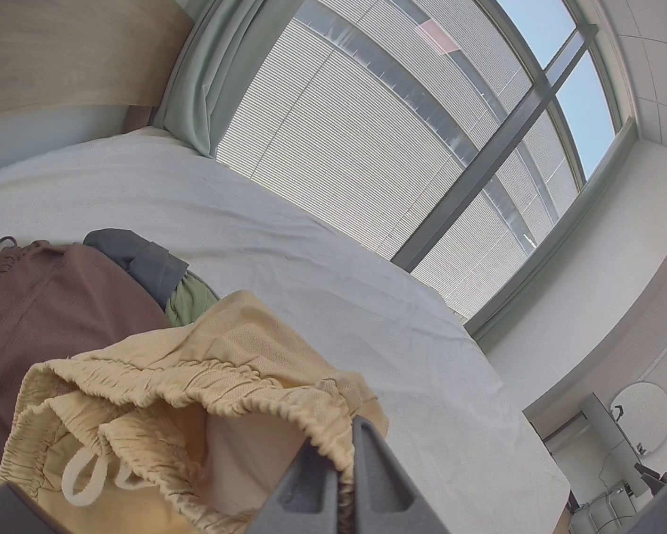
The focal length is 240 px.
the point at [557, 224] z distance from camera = 151.5 centimetres.
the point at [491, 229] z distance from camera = 154.8 centimetres.
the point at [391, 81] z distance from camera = 105.2 centimetres.
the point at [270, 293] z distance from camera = 47.6 centimetres.
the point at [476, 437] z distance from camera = 46.8 centimetres.
